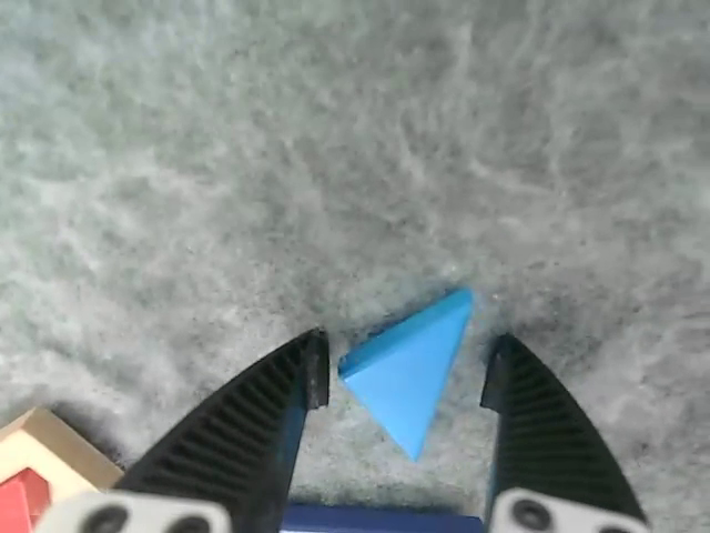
Operator: Looking at this photo, what's the depth of point (506, 170)? Roughly is fine. Write numbers in words.
Robot: ten centimetres
Operator: Find the depth of the small blue triangle seen at (409, 368). Roughly is fine. Write numbers in words.
Robot: eleven centimetres
Operator: Does point (85, 210) sit beyond the 5.4 centimetres mark from the camera? Reply YES or NO.
Robot: YES
Operator: Estimate depth: point (676, 112). Roughly is fine. Write numbers in words.
Robot: nine centimetres
Operator: Give the 3D distance separating the small blue triangle seen at (409, 368) and point (364, 149). Roughly is fine. Write numbers in words.
Robot: five centimetres
